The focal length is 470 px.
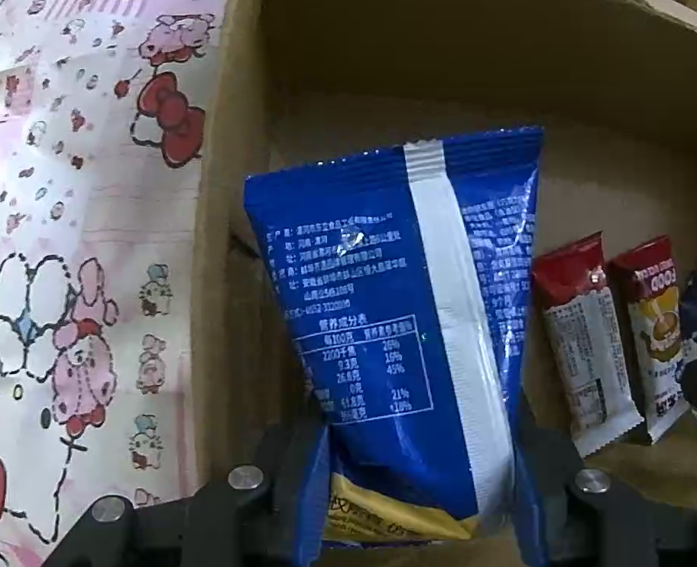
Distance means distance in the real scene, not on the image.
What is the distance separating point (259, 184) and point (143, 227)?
0.446 ft

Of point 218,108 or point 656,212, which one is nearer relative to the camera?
point 218,108

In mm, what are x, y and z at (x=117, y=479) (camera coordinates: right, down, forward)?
(-106, 86, 180)

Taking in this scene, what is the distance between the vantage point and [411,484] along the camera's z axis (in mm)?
93

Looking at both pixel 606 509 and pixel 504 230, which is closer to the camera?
pixel 606 509

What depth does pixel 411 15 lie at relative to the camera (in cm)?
13.9

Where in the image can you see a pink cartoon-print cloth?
(56, 208)

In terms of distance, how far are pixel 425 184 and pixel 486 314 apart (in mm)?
33

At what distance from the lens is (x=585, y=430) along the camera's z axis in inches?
7.81

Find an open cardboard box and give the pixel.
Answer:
(231, 148)

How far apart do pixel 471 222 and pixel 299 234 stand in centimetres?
3.9

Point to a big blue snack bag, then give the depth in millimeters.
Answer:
[406,307], 97 millimeters

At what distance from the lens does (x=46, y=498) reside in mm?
170

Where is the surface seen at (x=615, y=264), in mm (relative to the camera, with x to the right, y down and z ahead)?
(130, -9, 205)

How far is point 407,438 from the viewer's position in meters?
0.093

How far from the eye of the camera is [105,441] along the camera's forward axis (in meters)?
0.186

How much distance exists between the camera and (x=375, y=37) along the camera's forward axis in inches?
6.07

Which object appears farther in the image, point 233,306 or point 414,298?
point 233,306

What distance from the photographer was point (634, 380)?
0.209 metres

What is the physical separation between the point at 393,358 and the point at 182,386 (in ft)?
0.453
